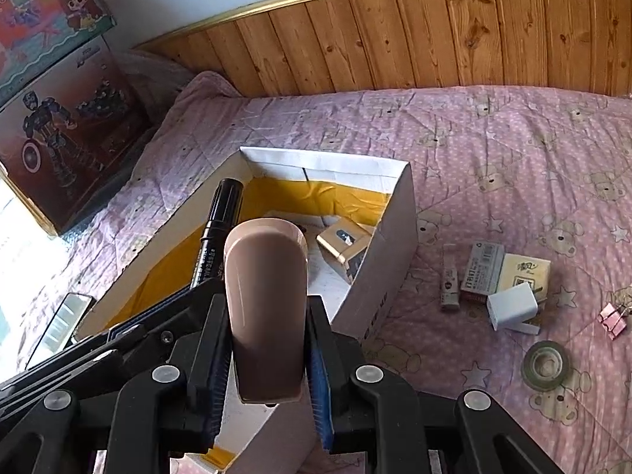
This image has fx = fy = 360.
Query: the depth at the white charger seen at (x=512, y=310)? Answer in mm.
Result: approximately 248mm
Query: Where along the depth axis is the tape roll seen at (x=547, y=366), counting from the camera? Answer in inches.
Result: approximately 9.0in
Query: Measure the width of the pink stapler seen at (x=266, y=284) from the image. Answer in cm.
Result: approximately 2.2cm
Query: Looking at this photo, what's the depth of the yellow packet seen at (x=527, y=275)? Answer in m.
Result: approximately 0.277m
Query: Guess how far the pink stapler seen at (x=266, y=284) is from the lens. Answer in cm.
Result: approximately 9.7cm
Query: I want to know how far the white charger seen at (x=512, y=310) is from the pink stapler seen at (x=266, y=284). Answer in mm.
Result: approximately 268mm
